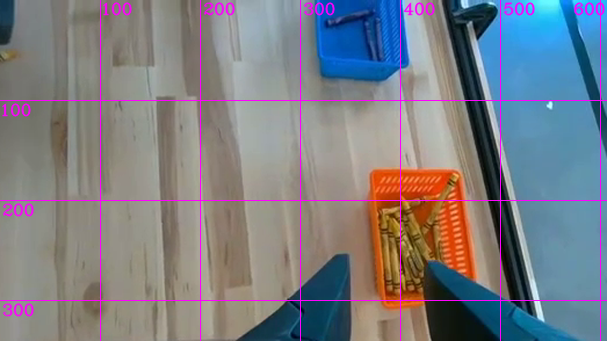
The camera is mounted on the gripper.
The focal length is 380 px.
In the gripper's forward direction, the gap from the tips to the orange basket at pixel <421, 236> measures 32.5 centimeters.
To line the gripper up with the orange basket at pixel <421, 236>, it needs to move 6.5 centimeters right.
